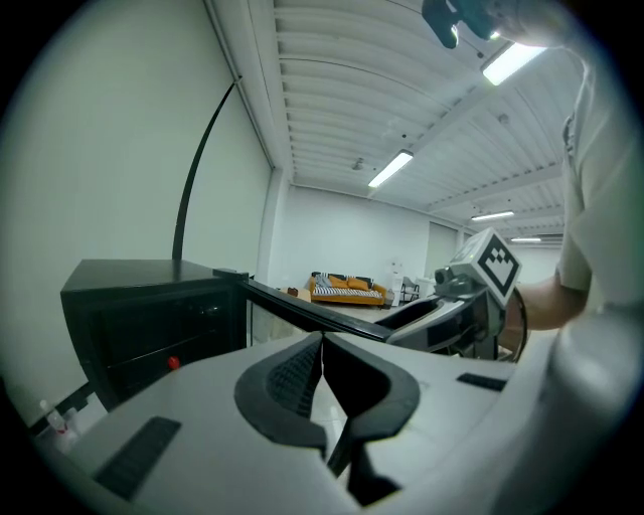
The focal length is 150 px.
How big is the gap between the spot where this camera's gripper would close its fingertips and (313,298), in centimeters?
323.4

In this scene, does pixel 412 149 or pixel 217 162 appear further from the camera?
pixel 412 149

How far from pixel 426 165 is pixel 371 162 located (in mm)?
1021

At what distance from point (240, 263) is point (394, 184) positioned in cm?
363.8

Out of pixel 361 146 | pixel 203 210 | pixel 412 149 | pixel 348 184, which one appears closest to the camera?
pixel 203 210

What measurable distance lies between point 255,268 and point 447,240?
19.306ft

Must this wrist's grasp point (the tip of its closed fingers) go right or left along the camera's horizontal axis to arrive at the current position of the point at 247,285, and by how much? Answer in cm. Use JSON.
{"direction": "left", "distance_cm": 19.7}

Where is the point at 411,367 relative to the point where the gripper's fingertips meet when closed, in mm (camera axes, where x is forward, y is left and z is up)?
(-60, -30, 7)

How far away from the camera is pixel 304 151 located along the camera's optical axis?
249.9cm

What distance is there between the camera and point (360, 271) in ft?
13.223

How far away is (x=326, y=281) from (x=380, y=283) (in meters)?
1.644

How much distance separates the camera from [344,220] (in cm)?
391.9

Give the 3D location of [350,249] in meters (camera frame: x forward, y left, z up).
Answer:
(3.970, -0.783, 0.205)

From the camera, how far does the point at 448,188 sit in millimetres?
2712

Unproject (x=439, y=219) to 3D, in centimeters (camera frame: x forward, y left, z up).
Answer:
(430.1, -398.2, 128.2)

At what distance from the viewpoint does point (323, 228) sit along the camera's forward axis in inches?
151.80

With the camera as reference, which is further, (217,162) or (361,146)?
(361,146)

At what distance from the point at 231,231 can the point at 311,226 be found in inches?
95.35

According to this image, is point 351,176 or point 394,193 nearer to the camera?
point 351,176

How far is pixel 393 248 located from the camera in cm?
413.0

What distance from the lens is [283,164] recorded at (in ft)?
8.143

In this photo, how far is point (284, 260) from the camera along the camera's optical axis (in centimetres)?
375.4

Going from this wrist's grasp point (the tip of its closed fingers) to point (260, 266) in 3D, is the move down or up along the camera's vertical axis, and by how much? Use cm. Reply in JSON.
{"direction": "down", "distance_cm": 9.9}

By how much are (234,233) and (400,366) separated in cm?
195.5

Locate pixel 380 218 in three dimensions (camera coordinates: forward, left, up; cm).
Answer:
(404.7, -168.2, 109.8)

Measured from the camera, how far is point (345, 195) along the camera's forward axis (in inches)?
153.53

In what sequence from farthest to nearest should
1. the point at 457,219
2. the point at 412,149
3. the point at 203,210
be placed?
the point at 457,219 → the point at 412,149 → the point at 203,210
